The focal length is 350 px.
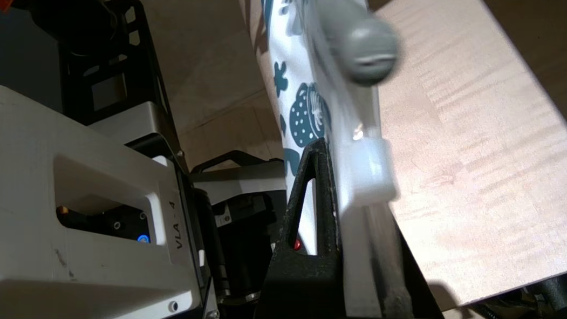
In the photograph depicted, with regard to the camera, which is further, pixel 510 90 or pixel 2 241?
pixel 510 90

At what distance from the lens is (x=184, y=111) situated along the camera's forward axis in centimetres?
139.2

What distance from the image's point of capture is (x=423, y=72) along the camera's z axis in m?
0.29

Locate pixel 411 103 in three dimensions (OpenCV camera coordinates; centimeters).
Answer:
(10.9, -4.7, 28.8)

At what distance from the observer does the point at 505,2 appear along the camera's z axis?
0.29m

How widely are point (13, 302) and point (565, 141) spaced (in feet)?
1.33

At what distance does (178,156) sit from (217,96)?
88.2 centimetres

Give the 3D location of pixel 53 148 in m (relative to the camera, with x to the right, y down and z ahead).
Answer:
(-0.180, -0.009, 0.283)

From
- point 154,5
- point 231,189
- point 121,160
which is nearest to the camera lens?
point 121,160

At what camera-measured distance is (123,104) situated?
1.706 feet

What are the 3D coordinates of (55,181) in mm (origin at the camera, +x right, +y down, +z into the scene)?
(-197, 19, 312)

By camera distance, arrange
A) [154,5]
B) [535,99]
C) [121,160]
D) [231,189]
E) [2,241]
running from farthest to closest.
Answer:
[154,5]
[231,189]
[121,160]
[535,99]
[2,241]

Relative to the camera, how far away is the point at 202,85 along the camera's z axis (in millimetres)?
1397

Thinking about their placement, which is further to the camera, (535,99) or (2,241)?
(535,99)

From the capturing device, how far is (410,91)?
0.29 metres

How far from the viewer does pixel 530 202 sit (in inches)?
9.30

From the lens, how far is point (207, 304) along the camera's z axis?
420 mm

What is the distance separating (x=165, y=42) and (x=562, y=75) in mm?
1550

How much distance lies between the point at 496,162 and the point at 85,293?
33.6cm

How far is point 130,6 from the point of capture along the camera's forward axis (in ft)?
1.98

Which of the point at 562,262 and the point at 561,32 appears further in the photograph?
the point at 561,32

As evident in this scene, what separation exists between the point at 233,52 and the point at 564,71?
49.60 inches

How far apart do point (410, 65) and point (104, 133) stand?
1.378ft
